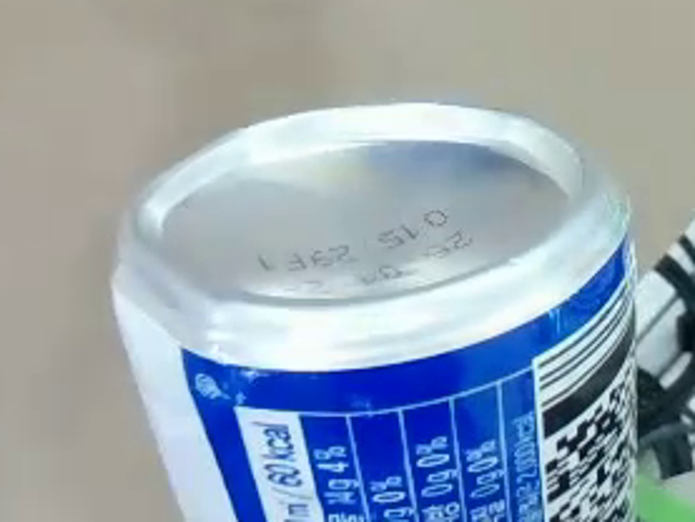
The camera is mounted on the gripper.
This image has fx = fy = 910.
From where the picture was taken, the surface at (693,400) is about 55.3cm away.
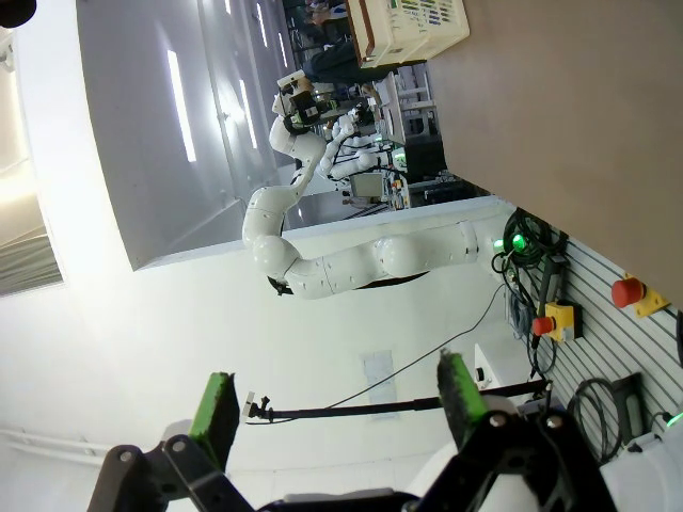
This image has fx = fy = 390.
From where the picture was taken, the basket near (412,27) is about 62.8cm away.
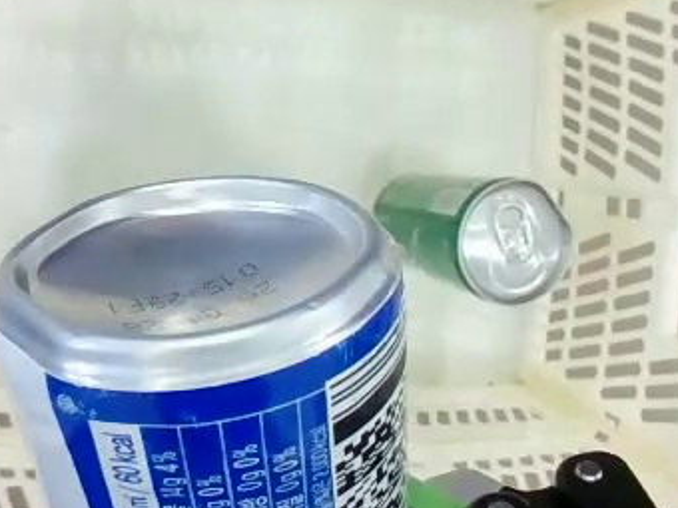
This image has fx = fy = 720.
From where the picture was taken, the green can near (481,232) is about 28.5cm away.
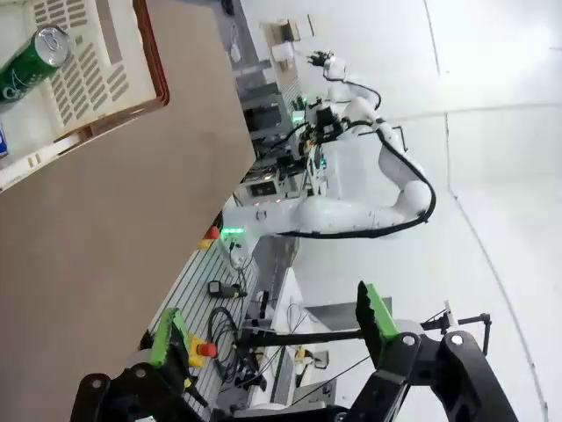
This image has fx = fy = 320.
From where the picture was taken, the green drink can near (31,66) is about 21.4cm away.
